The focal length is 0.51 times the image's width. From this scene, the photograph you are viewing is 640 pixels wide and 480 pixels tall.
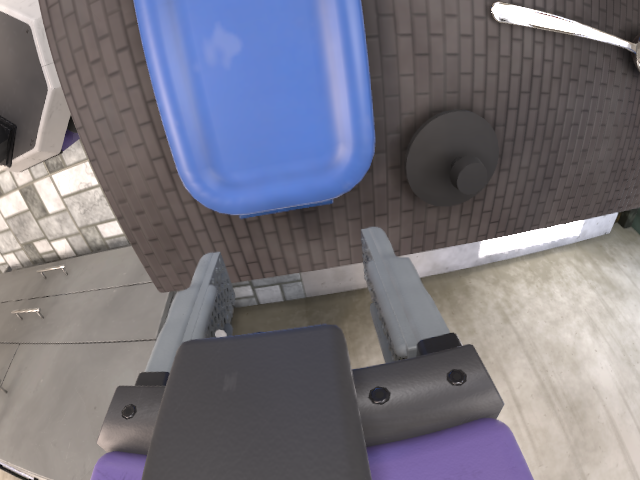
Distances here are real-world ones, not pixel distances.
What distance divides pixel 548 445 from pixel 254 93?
112.8cm

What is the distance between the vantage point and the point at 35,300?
798 mm

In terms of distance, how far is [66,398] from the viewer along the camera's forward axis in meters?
0.52

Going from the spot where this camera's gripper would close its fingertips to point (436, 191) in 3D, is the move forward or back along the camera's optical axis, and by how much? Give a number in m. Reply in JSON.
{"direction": "forward", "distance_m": 0.025}

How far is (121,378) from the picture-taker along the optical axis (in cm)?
56.8

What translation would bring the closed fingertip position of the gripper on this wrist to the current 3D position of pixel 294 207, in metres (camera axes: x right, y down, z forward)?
(-0.001, -0.029, 0.009)

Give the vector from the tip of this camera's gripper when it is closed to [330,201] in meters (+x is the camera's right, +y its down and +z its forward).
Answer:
(0.018, -0.032, 0.009)

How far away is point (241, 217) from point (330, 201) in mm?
47

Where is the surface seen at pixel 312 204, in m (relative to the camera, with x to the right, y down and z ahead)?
(-0.004, -0.018, 0.166)

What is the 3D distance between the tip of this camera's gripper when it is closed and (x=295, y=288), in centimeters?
112.7

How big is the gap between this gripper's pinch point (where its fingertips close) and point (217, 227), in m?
0.07

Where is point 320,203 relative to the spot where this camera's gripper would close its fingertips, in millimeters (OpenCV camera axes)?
(13, -31, 9)

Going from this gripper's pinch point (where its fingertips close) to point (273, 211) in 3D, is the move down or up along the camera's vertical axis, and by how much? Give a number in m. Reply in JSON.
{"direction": "up", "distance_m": 0.027}

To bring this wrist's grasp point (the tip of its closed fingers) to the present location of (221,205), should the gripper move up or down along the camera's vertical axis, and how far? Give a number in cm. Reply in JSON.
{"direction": "up", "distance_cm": 2.9}

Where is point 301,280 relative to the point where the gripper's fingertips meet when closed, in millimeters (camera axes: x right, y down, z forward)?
(-59, 144, 1085)

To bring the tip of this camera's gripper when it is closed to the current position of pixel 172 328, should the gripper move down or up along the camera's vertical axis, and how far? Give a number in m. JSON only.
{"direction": "down", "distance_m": 0.019}

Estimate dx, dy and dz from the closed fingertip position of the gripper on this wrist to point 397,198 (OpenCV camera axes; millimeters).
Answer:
(61, -38, 42)

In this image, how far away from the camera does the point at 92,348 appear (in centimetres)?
63.5

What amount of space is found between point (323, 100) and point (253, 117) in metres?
0.03

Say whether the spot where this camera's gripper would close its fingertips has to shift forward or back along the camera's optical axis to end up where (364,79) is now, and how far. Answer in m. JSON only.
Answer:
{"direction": "back", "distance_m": 0.028}
